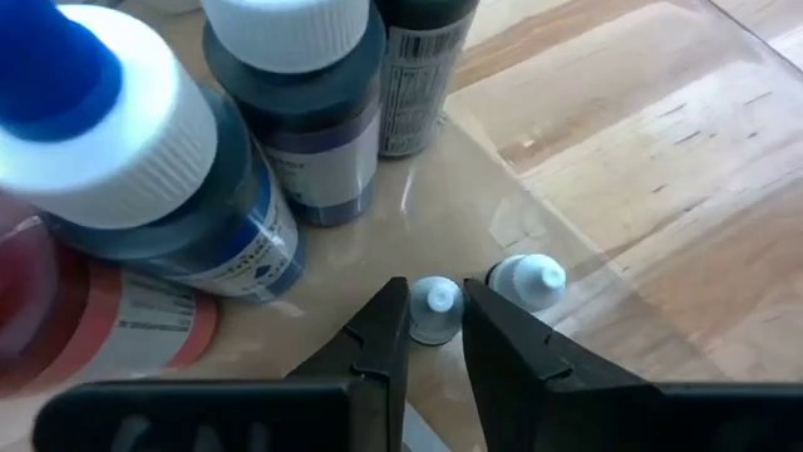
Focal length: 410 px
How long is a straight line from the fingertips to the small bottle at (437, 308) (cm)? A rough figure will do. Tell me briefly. Around 1 cm to the small bottle at (437, 308).
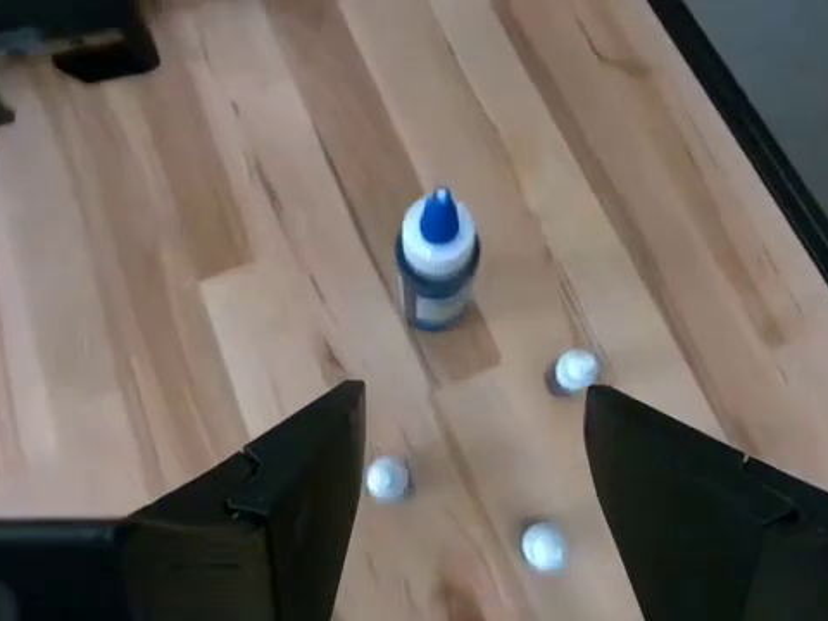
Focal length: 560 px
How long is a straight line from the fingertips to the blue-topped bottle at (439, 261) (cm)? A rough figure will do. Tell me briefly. Around 10 cm to the blue-topped bottle at (439, 261).
